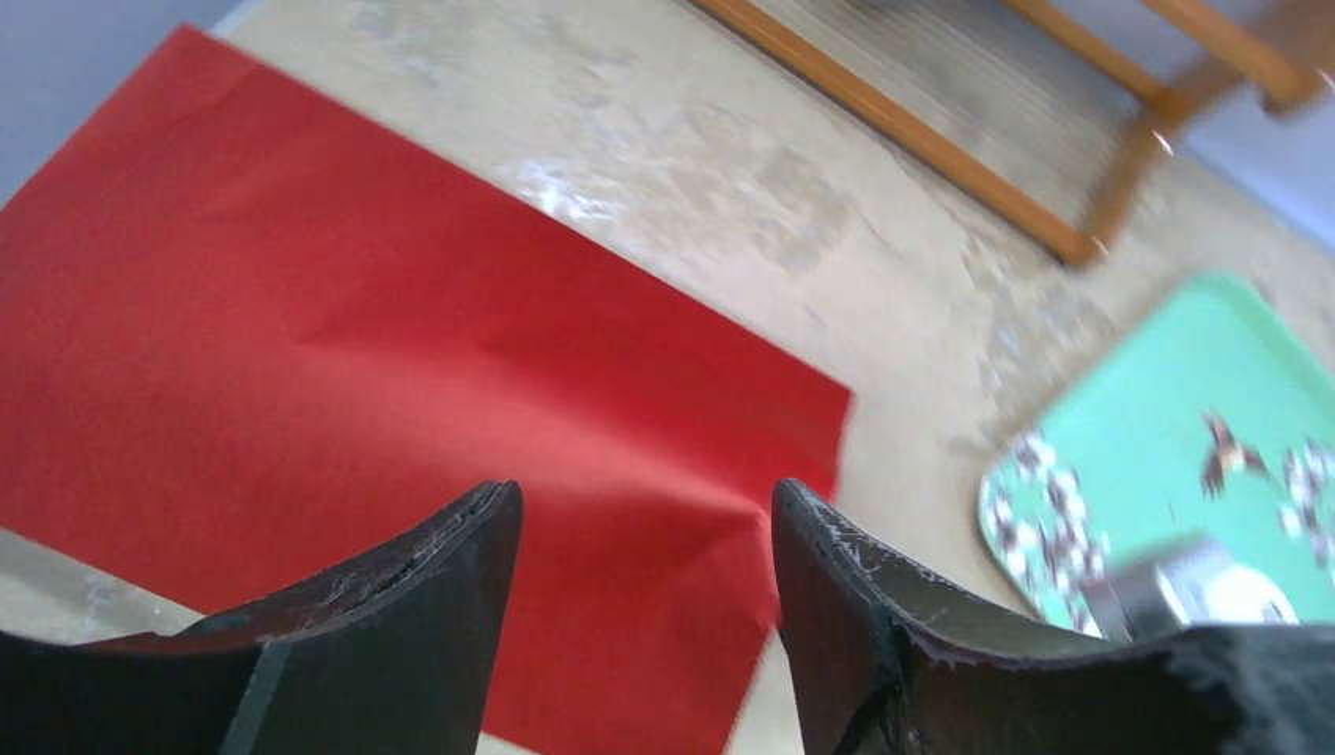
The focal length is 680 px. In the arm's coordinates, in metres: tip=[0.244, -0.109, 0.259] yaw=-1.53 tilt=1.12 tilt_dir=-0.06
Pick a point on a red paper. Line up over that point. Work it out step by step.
Red paper: at (321, 338)
Where the gripper would land: (598, 523)
Error right in the image ~ -0.104 m
Error up in the image ~ 0.067 m
Image right, in the arm's axes = (cos(yaw), sin(yaw)) = (cos(-1.53), sin(-1.53)) = (0.041, -0.999)
Image up, in the arm's axes = (-sin(yaw), cos(yaw)) = (0.999, 0.041)
Move = error right * image right + error up * image up = -0.104 * (0.041, -0.999) + 0.067 * (0.999, 0.041) = (0.063, 0.107) m
Goal = tip + move = (0.244, -0.109) + (0.063, 0.107) = (0.307, -0.002) m
Distance to move = sqrt(0.063**2 + 0.107**2) = 0.124 m
Lined up already (within 0.02 m)? 0.124 >= 0.02, so no
